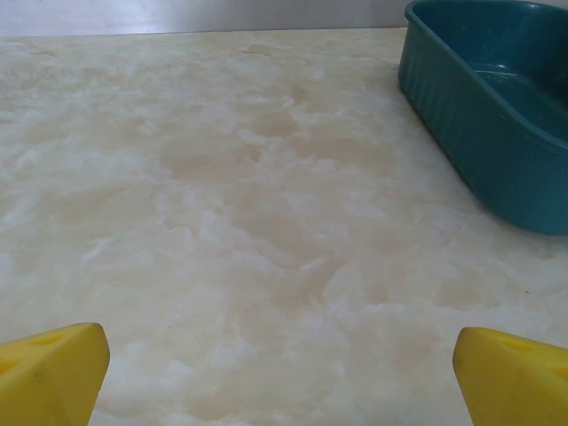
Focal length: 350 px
**Tell me the gap between the fingertips and the teal plastic tray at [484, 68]. Round it. Write numbers in words.**
Thirty-eight centimetres.

